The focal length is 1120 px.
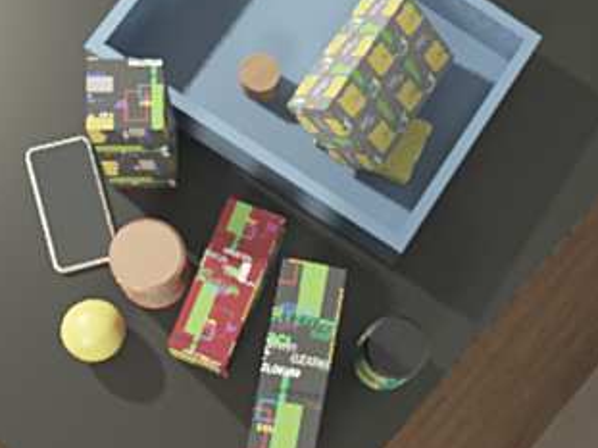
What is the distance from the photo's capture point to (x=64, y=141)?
1269 millimetres

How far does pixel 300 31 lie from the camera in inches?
51.79

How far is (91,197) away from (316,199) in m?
0.25

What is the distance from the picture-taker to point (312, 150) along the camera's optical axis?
4.211ft

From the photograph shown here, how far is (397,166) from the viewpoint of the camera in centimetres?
125.2

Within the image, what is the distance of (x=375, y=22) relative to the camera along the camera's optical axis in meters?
1.21

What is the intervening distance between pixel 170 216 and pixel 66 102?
6.79 inches

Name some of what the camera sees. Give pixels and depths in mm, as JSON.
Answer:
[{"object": "can", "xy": [391, 352], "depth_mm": 1116}, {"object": "box", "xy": [227, 287], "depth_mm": 1146}, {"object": "cylinder", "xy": [260, 77], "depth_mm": 1261}]

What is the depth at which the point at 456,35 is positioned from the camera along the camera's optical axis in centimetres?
132.4

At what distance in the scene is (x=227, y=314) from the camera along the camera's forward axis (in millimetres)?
1140

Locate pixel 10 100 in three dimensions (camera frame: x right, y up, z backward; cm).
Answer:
(-31.6, 13.5, -128.4)

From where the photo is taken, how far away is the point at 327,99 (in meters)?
1.17

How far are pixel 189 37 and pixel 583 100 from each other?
0.47m

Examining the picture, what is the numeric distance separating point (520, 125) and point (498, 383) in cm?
74.3

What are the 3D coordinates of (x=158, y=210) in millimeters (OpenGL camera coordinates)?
(-154, 15, -1263)
